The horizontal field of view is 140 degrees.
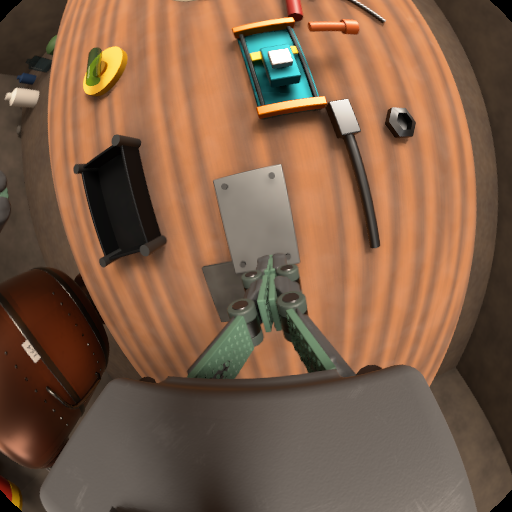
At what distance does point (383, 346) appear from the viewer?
0.326m

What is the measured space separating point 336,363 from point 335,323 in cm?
28.1

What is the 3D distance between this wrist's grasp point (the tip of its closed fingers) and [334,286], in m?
0.163

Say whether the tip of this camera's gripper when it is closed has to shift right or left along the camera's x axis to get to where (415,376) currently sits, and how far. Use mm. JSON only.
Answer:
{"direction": "right", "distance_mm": 20}

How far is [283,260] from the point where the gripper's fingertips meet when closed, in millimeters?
16

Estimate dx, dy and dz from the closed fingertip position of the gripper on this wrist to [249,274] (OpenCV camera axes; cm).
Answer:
(-1.9, -0.3, -2.0)

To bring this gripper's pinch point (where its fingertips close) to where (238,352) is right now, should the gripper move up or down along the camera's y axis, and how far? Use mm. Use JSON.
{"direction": "down", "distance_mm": 32}

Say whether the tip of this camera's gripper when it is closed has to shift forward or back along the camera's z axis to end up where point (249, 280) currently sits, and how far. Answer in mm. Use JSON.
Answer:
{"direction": "back", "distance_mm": 27}

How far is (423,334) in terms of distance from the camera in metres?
0.310

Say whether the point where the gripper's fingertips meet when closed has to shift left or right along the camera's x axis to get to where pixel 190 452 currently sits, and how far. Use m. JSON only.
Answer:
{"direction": "left", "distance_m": 0.027}

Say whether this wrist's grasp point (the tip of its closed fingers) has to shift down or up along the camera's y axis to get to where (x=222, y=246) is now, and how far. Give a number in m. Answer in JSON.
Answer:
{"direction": "up", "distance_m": 0.029}

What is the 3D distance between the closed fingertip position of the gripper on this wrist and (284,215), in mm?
110

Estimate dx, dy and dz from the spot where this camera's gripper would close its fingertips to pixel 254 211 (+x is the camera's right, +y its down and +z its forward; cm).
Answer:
(-1.6, -7.2, 8.9)

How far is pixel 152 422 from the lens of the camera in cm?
3.4

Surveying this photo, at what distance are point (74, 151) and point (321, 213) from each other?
1.479 feet

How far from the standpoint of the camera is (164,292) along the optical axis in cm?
32.8

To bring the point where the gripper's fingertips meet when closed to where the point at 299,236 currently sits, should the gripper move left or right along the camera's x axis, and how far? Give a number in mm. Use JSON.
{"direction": "right", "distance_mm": 44}

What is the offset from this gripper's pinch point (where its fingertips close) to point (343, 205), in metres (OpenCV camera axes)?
(0.100, -0.082, 0.082)

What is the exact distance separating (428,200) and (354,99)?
0.180m

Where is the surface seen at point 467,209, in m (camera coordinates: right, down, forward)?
(0.362, -0.080, 0.219)
